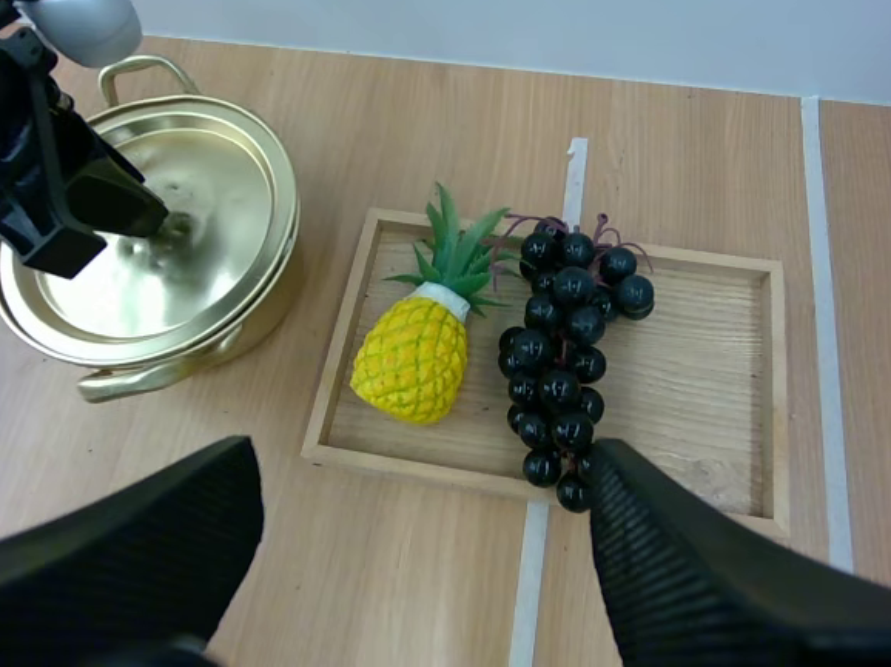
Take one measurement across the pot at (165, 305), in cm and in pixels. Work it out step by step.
Real size ≈ 17.6 cm
Edges: (77, 388), (243, 109)
Size in the image = √((243 - 77)² + (388 - 109)²) = 325 px
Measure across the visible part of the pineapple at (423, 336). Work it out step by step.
Real size ≈ 11.3 cm
Edges: (390, 413), (472, 227)
Size in the image = √((472 - 390)² + (413 - 227)²) = 203 px
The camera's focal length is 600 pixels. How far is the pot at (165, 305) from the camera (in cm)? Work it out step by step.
Distance from the camera = focal length · real size / size in the image = 600 · 17.6 / 325 = 32.5 cm
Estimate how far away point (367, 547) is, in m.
0.329
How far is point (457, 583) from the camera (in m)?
0.321
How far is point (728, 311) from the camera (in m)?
0.366
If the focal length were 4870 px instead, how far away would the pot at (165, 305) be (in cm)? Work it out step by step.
Distance from the camera = focal length · real size / size in the image = 4870 · 17.6 / 325 = 263.7 cm
